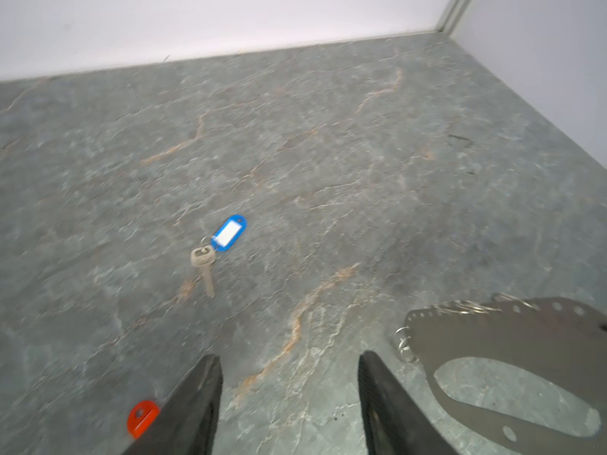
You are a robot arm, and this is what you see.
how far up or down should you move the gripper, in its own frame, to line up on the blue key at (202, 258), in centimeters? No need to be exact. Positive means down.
6
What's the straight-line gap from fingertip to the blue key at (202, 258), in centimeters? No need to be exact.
19
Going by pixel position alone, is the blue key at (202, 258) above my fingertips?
yes
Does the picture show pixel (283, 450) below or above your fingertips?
below
